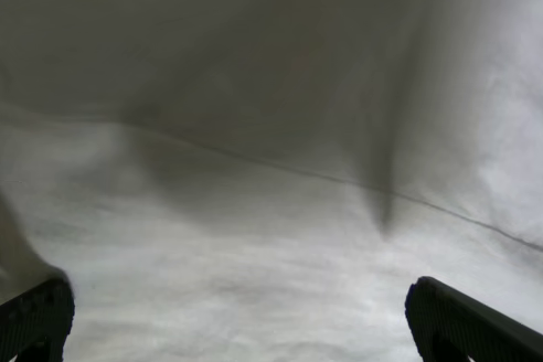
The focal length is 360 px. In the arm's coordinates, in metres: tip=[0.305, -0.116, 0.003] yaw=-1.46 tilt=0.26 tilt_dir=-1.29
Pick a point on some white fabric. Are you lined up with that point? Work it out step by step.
White fabric: at (254, 144)
Spot straight below the gripper: (226, 267)
Error right in the picture: about 0.007 m
Error up in the picture: about 0.038 m
Picture right, in the arm's axes = (cos(yaw), sin(yaw)) = (cos(-1.46), sin(-1.46)) = (0.111, -0.994)
Picture up, in the arm's axes = (-sin(yaw), cos(yaw)) = (0.994, 0.111)
Move = error right * picture right + error up * picture up = 0.007 * (0.111, -0.994) + 0.038 * (0.994, 0.111) = (0.039, -0.003) m
Target = tip + move = (0.305, -0.116) + (0.039, -0.003) = (0.344, -0.119) m
Distance to move = sqrt(0.039^2 + (-0.003)^2) = 0.039 m
Lined up (within 0.02 m)? 0.039 >= 0.02, so no
